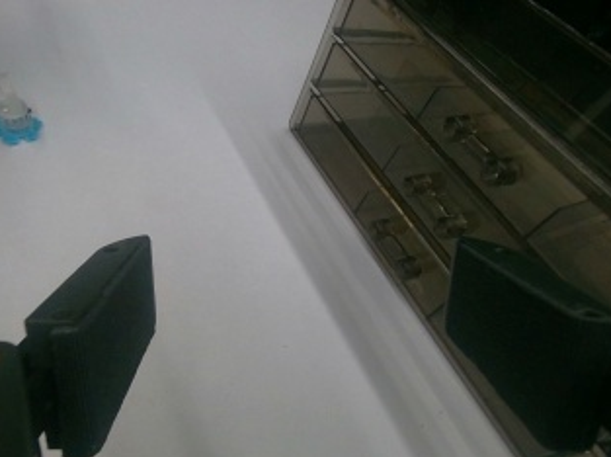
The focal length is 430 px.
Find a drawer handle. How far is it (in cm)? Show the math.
Pixel: (498, 168)
Endpoints: (446, 119), (511, 184)
Size in pixels = sqrt((511 - 446)^2 + (184 - 119)^2) = 92 px
Real size ≈ 3.8 cm
Depth = focal length * real size / size in pixels = 430 * 3.8 / 92 = 17.8 cm
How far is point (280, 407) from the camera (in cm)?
17.4
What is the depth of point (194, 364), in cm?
17.6
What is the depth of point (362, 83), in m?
0.224
